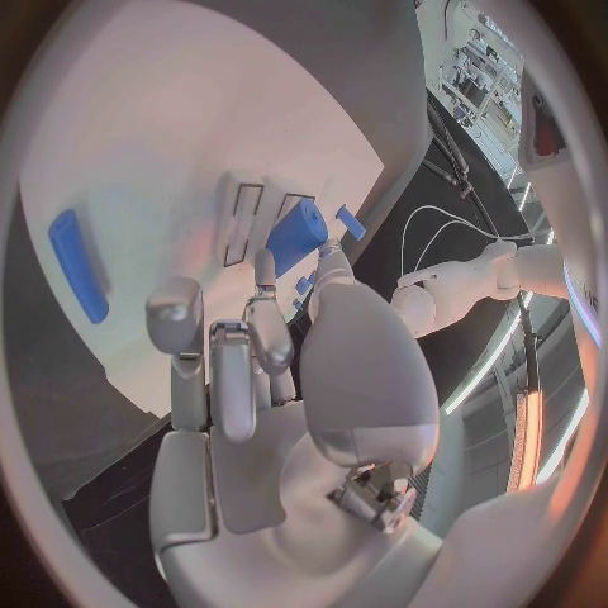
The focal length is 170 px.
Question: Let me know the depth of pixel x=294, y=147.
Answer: Roughly 10.7 cm

